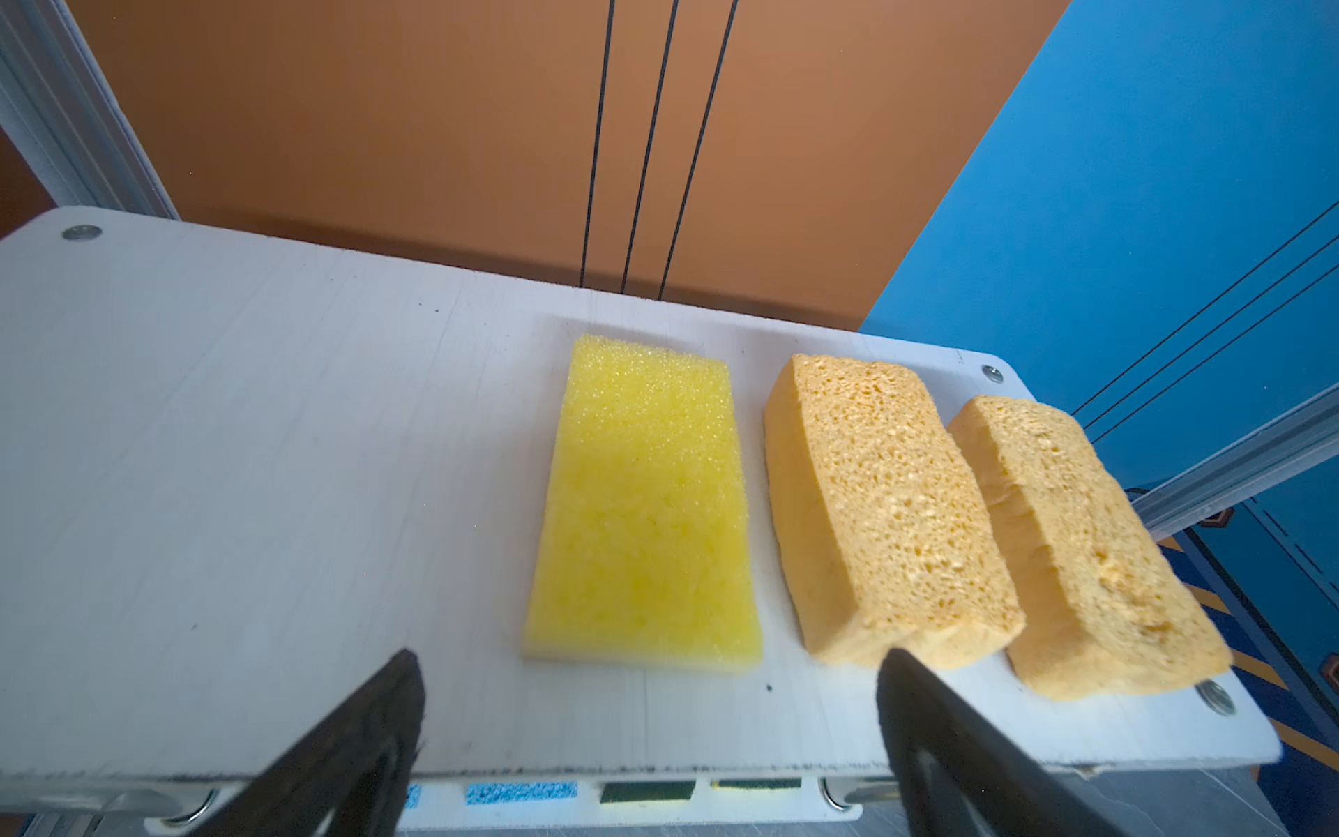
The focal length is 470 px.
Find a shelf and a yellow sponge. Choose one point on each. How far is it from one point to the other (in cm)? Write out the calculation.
Shelf: pixel (253, 434), depth ≈ 16.2 cm
Yellow sponge: pixel (642, 508), depth ≈ 15.2 cm
Offset in the image plane ≈ 13.6 cm
Depth offset = 16.2 - 15.2 = 1.0 cm
Total distance = √(offset in the image plane² + depth offset²) = √(13.6² + 1.0²) = 13.6 cm
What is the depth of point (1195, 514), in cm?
65.3
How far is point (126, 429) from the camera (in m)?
0.154
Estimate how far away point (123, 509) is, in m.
0.139
